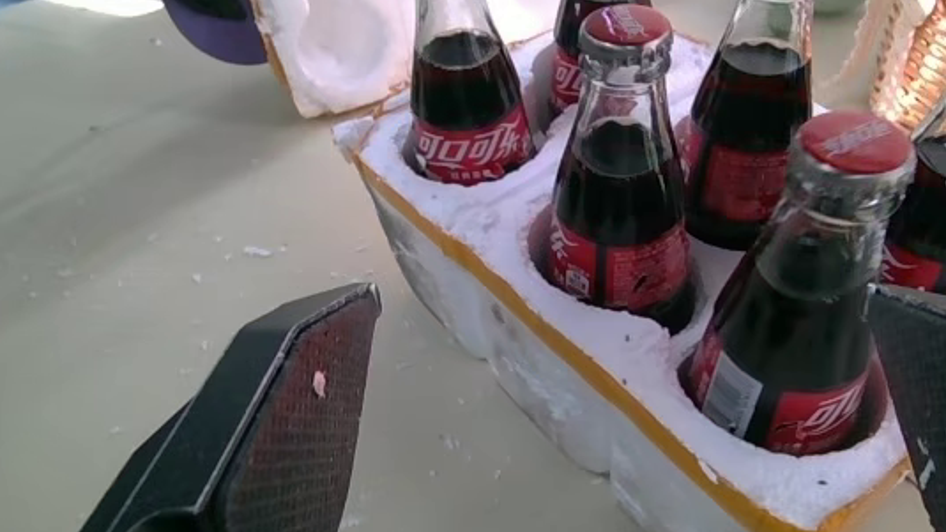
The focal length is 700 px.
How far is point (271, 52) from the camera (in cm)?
45.2
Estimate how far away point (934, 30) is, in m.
0.387
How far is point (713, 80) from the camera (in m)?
0.259
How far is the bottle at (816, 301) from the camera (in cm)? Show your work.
Actual size ≈ 9.3 cm
Edge pixels: (748, 440), (901, 132)
Apparent size = √((901 − 748)² + (440 − 132)²) = 344 px
Distance from the camera = focal length × actual size ÷ apparent size = 700 × 9.3 ÷ 344 = 18.9 cm
